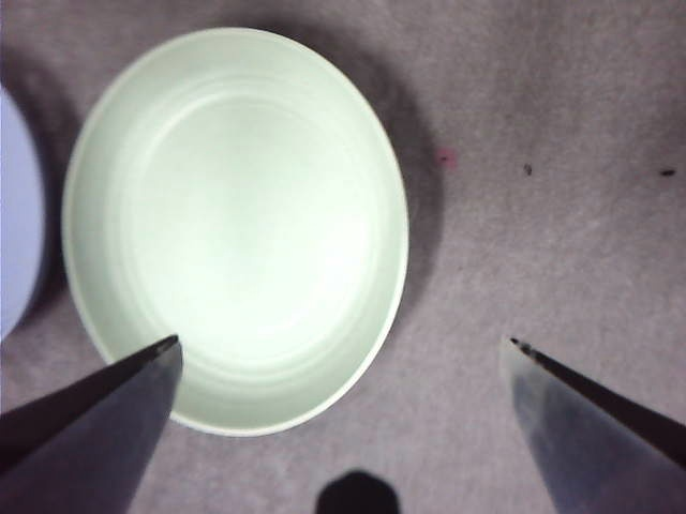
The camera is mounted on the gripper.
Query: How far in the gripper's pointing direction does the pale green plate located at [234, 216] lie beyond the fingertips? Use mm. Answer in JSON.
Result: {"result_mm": 142}
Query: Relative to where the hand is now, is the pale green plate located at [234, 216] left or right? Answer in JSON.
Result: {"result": "left"}
